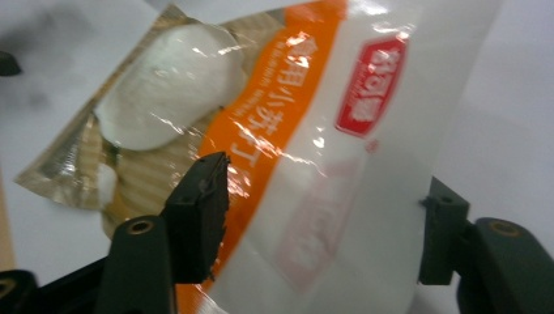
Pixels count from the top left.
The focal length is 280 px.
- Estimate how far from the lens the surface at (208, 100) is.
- Somewhere near 0.139 m.
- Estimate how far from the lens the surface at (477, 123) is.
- Somewhere near 0.128 m.
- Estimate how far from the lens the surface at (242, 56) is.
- Somewhere near 0.152 m.
